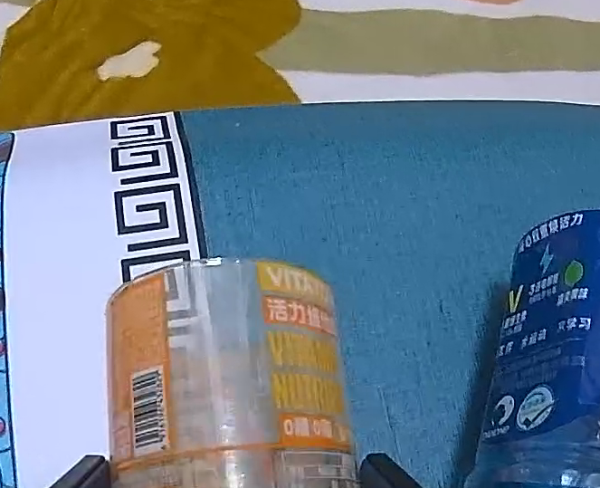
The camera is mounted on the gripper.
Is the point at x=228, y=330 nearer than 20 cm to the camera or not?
Yes

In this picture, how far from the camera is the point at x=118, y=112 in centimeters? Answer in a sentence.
The estimated depth of the point at x=118, y=112 from the camera is 45.7 cm.

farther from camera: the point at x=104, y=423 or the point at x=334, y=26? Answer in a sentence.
Ranking the point at x=104, y=423 and the point at x=334, y=26 by depth, the farther comes out as the point at x=334, y=26.

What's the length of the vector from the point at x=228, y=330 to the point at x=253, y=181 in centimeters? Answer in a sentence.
The real-world distance between the point at x=228, y=330 and the point at x=253, y=181 is approximately 10.0 cm.

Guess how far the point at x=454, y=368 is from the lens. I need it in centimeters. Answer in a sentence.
From the lens, the point at x=454, y=368 is about 20.6 cm away.

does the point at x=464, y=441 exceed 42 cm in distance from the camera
No

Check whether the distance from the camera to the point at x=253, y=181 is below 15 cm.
No

